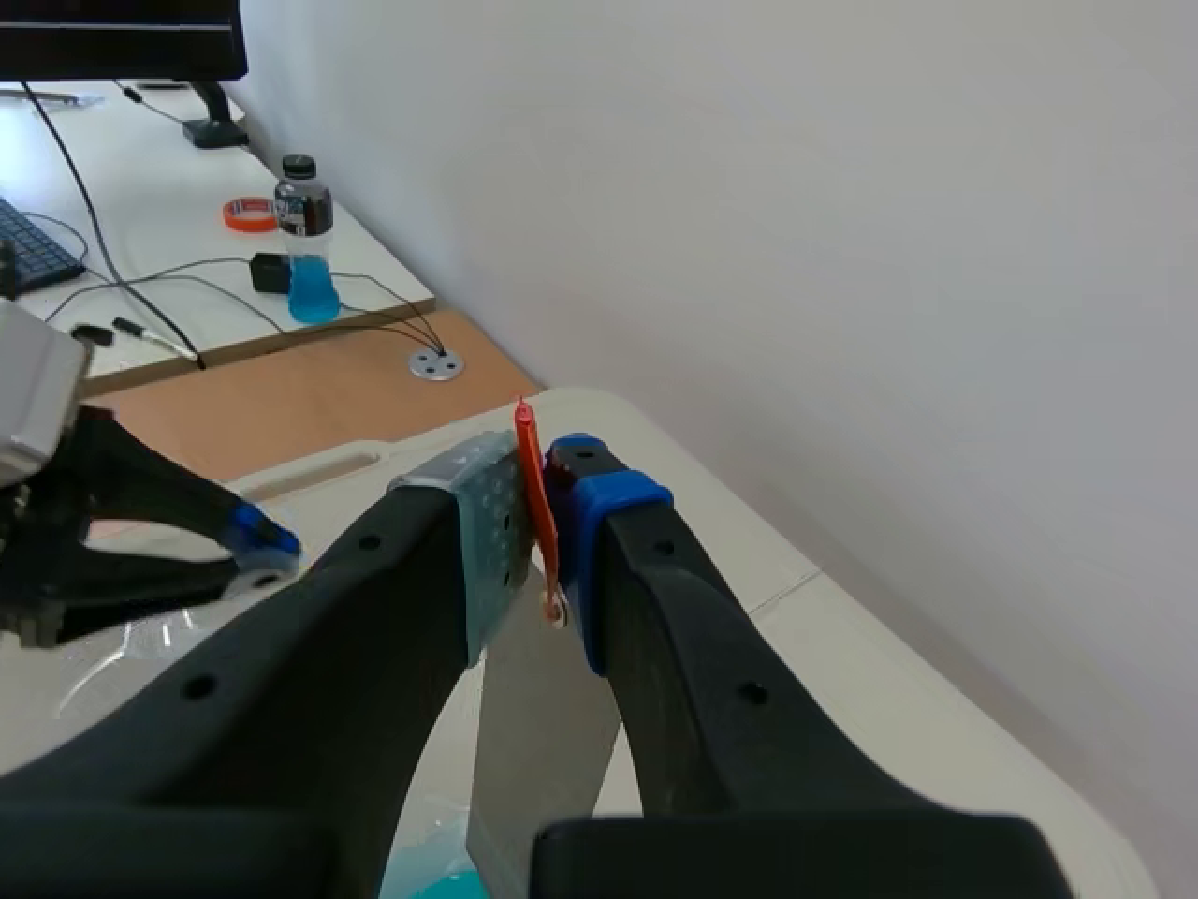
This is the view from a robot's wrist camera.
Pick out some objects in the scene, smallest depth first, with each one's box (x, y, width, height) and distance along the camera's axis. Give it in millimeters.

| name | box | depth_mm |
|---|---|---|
| plastic bottle | [275, 155, 66, 169] | 917 |
| black keyboard | [0, 199, 84, 97] | 1005 |
| black power adapter | [251, 253, 41, 41] | 1044 |

